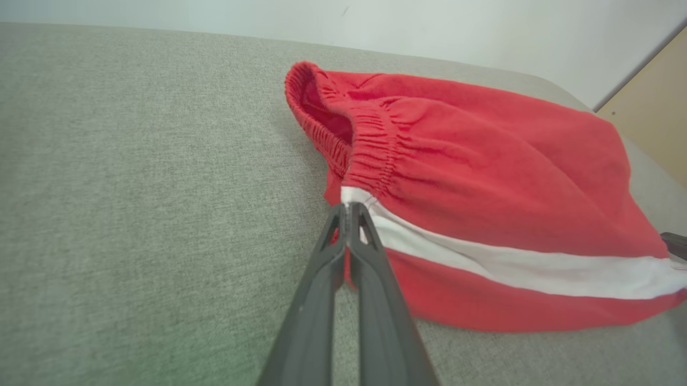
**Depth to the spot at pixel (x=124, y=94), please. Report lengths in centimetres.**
about 16.3 centimetres

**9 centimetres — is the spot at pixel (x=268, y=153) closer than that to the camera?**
no

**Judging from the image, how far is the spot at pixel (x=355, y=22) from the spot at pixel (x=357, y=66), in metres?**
about 0.226 metres

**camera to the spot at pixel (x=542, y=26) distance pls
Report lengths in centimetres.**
about 60.7 centimetres

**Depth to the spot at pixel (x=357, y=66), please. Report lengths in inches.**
about 11.9 inches

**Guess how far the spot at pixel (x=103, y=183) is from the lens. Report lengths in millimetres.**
about 122 millimetres

